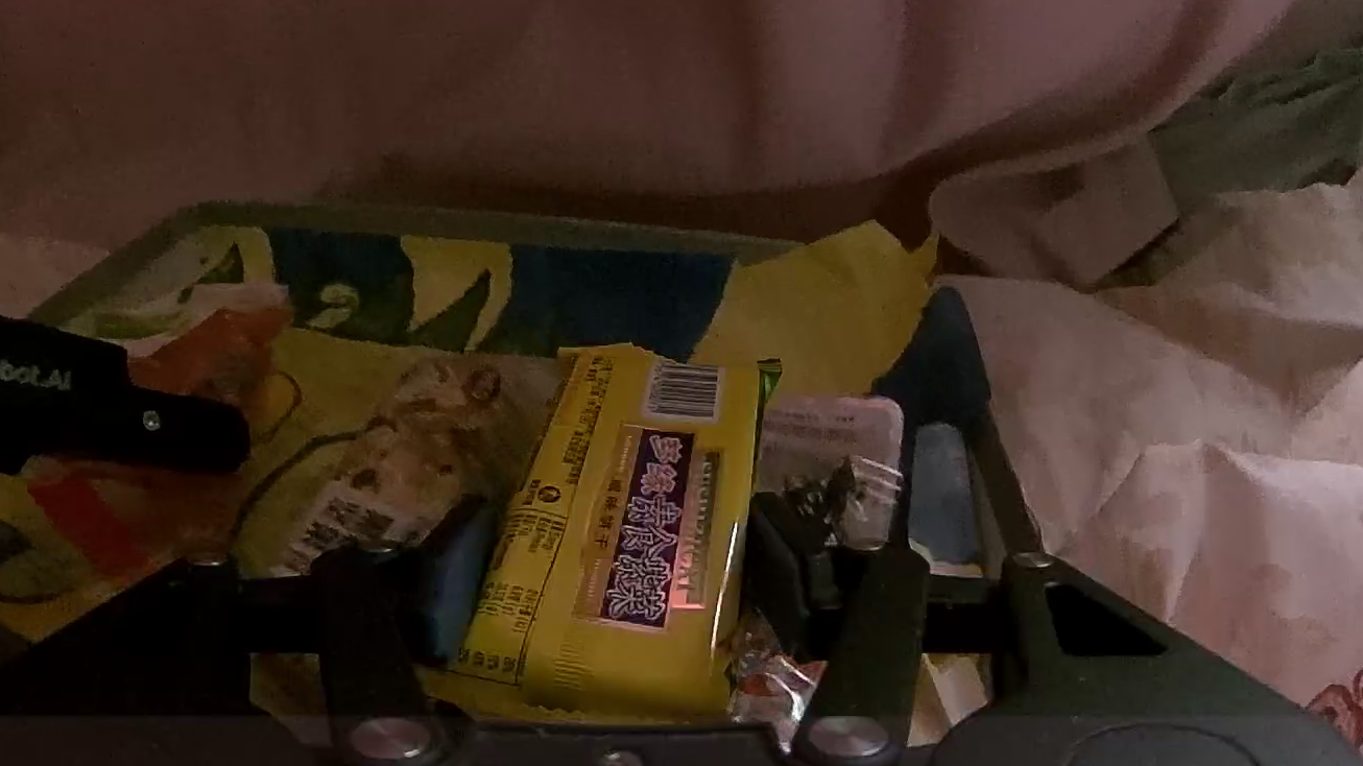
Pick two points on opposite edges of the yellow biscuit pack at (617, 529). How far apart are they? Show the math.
Real size ≈ 4.0 cm
Edges: (507, 513), (742, 549)
Size in the image = √((742 - 507)² + (549 - 513)²) = 238 px
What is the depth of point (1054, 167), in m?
0.336
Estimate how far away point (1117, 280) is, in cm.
34.9
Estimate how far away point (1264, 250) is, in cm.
28.6
